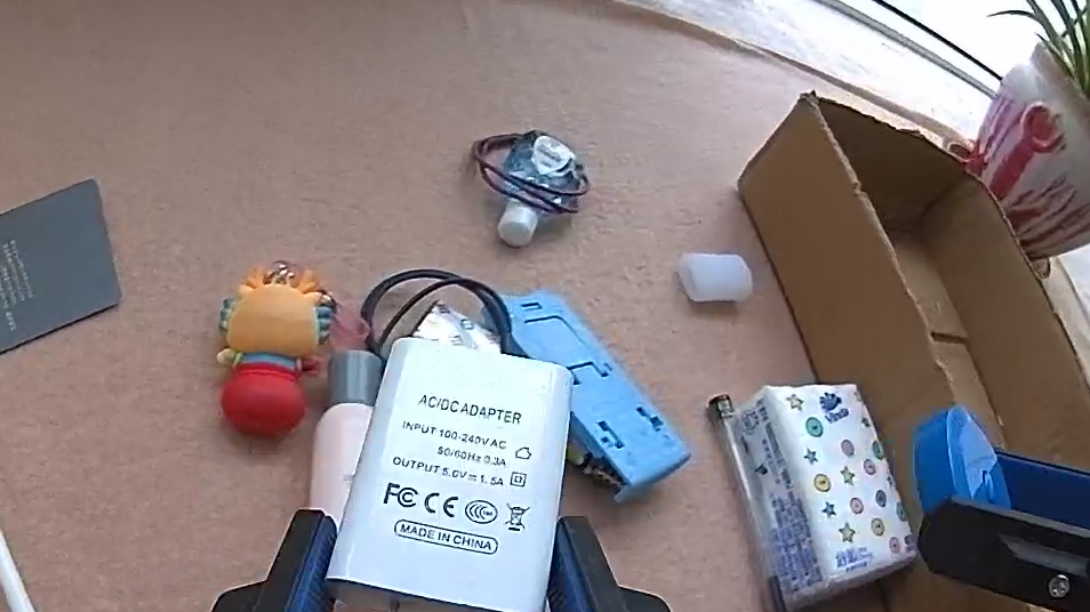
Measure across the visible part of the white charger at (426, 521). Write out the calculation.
True span ~ 3.4 cm
Opposite edges: (346, 505), (552, 548)
Apparent span = sqrt((552 - 346)**2 + (548 - 505)**2) = 210 px
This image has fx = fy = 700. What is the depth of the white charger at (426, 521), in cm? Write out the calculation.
Distance from the camera = focal length * true span / apparent span = 700 * 3.4 / 210 = 11.3 cm
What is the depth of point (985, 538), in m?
0.117
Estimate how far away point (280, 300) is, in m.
0.194
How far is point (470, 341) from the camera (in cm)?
21.5
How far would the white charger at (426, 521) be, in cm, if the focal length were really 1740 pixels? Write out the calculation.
Distance from the camera = focal length * true span / apparent span = 1740 * 3.4 / 210 = 28.2 cm
